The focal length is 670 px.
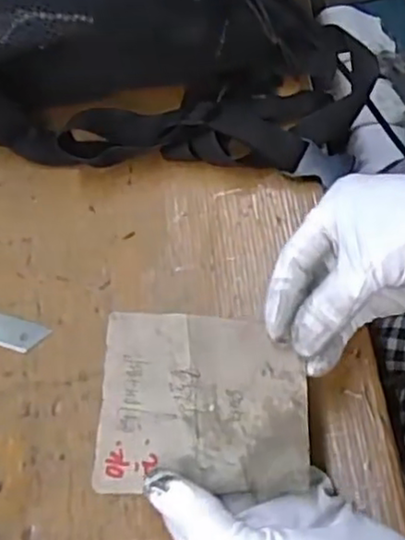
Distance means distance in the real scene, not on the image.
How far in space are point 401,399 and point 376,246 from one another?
197mm

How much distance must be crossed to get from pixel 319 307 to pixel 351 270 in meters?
0.024

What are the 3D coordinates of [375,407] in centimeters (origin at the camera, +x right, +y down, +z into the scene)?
(9.4, 7.4, 35.4)

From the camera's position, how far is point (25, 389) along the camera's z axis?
413mm

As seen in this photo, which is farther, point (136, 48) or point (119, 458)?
point (136, 48)

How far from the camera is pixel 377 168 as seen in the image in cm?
72.5

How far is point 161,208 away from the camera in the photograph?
1.475 feet

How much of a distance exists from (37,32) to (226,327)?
0.227 metres

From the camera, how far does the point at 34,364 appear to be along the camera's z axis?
16.50 inches

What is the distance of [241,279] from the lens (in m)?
0.411

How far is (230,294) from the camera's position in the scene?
1.343 feet

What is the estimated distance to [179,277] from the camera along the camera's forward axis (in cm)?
42.4

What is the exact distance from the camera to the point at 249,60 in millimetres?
448

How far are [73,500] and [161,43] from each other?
27.7 cm

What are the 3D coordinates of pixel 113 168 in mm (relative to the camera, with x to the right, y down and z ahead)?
(-57, -69, 469)

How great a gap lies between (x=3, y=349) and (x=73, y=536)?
121 millimetres

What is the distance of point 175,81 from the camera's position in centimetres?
47.7

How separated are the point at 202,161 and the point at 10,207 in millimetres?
133

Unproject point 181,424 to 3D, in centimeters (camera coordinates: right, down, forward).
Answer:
(-0.8, 7.0, 31.6)
